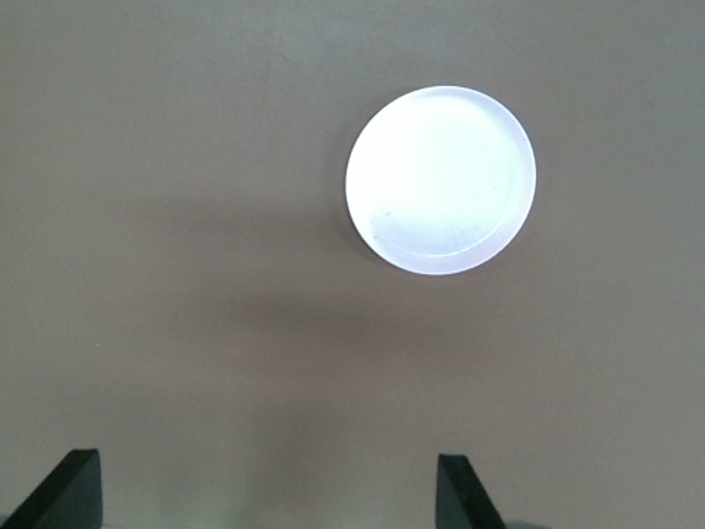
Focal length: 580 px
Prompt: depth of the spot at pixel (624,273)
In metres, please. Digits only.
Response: 0.621

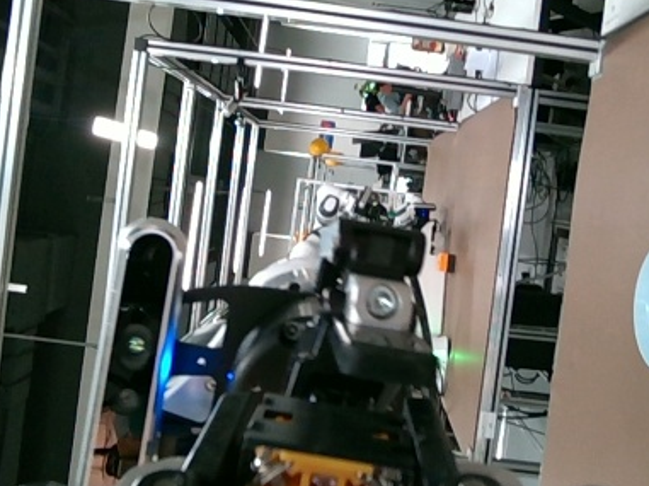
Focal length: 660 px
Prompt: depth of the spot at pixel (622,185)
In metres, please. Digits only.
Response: 1.116

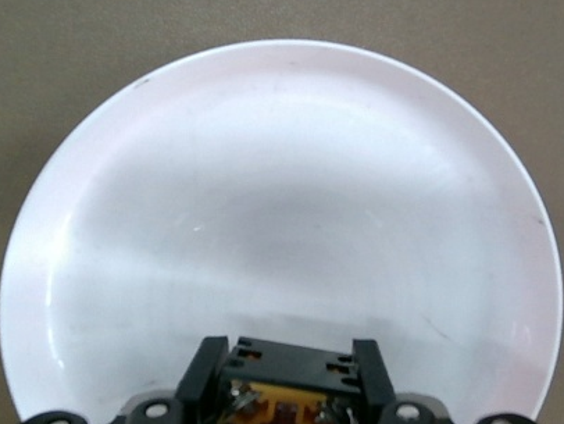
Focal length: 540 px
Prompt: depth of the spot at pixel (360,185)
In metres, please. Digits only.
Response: 0.187

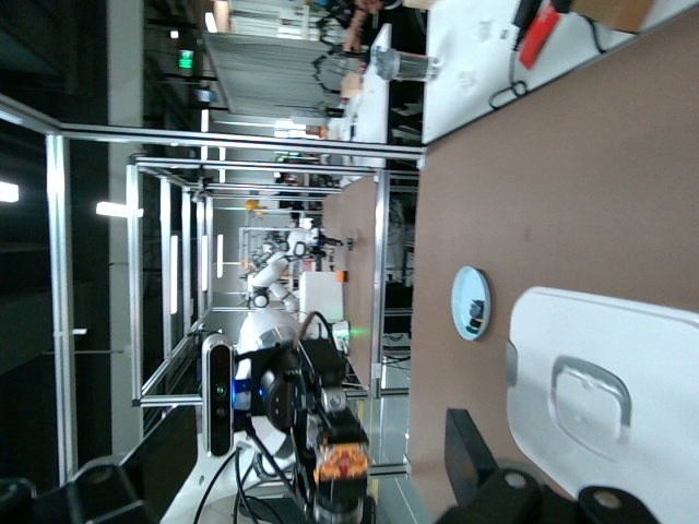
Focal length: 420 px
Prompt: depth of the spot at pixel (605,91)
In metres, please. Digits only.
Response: 0.662

